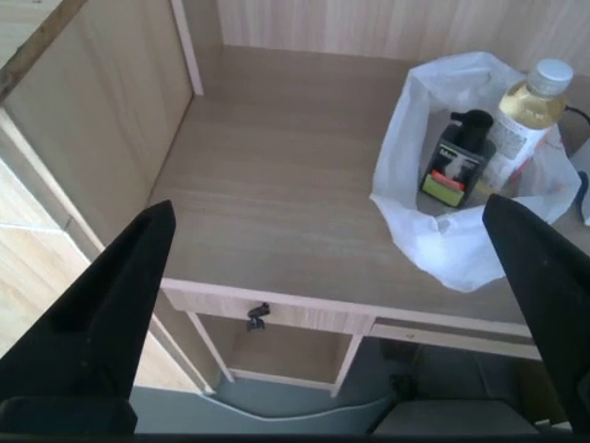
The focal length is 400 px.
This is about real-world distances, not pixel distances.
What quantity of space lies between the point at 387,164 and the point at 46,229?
380mm

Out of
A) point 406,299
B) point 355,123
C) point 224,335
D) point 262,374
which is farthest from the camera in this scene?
point 262,374

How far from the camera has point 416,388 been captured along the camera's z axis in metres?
1.06

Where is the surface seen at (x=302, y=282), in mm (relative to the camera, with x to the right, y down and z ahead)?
(9, 71, 475)

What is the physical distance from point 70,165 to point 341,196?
322 millimetres

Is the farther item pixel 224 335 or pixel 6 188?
pixel 224 335

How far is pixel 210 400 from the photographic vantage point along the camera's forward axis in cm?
103.8

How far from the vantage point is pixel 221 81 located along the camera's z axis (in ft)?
2.24

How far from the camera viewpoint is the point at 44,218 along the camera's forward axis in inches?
14.38

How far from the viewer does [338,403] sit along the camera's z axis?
104.3cm

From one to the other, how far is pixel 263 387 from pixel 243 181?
0.70 meters

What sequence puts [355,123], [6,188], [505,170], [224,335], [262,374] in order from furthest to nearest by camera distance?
1. [262,374]
2. [224,335]
3. [355,123]
4. [505,170]
5. [6,188]

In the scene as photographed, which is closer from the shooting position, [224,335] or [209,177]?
[209,177]

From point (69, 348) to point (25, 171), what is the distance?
1.017ft

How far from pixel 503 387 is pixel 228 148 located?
96.5 centimetres

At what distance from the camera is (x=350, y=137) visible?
0.62 metres

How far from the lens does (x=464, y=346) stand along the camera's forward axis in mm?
572

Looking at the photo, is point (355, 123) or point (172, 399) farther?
point (172, 399)

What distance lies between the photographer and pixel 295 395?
1051 mm

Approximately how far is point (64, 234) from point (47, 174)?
0.231 ft

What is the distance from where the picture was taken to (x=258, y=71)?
0.70m

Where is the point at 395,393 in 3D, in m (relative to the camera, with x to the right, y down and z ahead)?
(0.261, 0.448, 1.060)

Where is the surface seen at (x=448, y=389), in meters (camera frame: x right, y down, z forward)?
(0.399, 0.440, 1.064)
